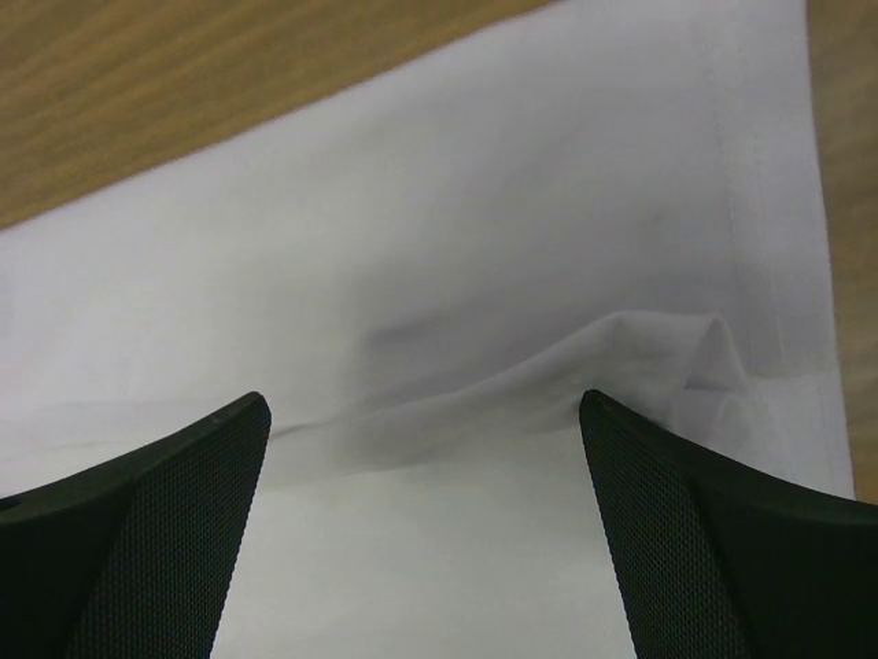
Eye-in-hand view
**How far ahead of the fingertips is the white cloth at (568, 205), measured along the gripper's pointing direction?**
~1.4 inches

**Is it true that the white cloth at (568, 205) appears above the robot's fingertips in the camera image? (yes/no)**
Yes

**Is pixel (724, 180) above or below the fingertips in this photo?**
Above

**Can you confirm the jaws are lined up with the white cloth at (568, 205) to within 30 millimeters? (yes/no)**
No

